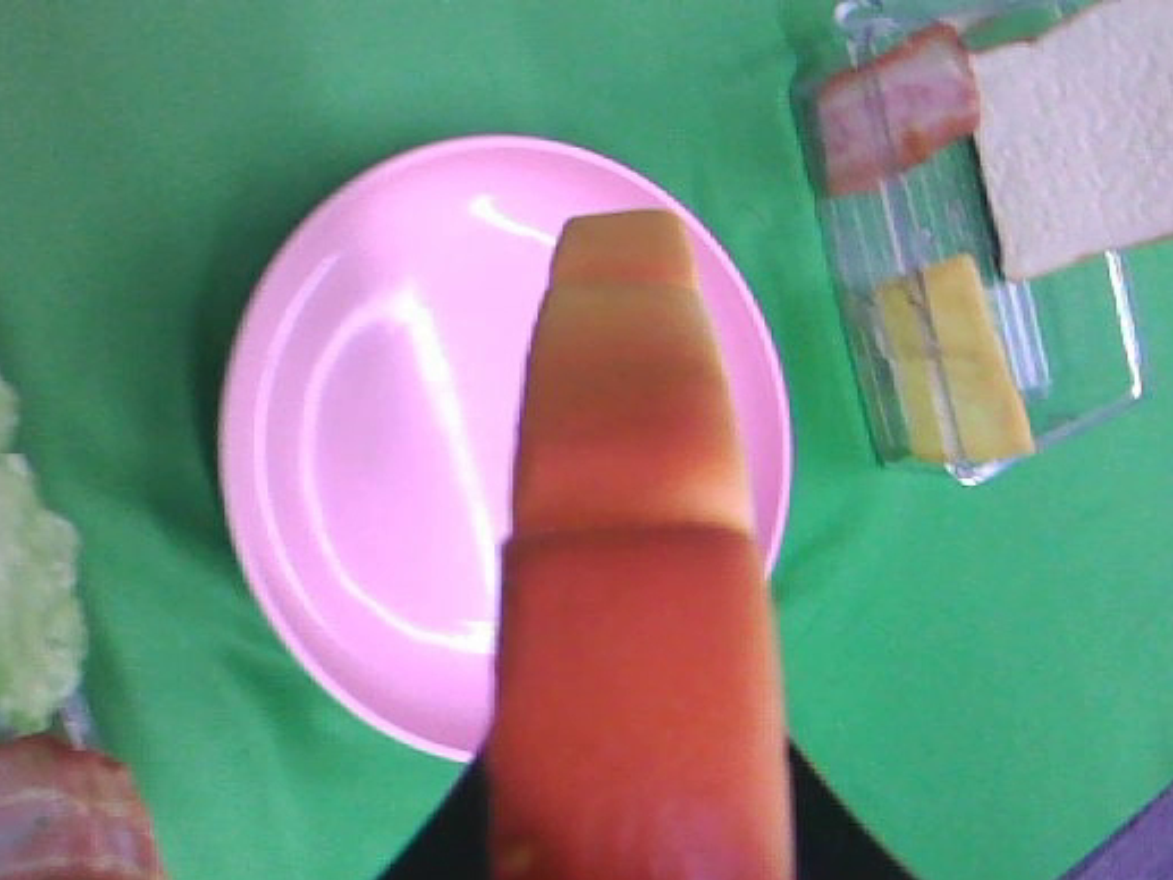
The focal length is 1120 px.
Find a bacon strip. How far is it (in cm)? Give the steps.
Position in the image: (920, 85)
Opposite edges: (824, 146), (972, 70)
Apparent span = sqrt((972 - 824)**2 + (146 - 70)**2) = 166 px
Real span ~ 6.2 cm
Depth = focal length * real span / apparent span = 1120 * 6.2 / 166 = 41.8 cm
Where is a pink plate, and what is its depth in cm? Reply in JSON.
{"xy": [370, 398], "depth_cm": 36.2}
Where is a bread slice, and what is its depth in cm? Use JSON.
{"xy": [1153, 119], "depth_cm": 45.4}
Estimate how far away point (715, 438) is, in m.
0.085
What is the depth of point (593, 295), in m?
0.114
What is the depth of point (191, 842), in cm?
33.8
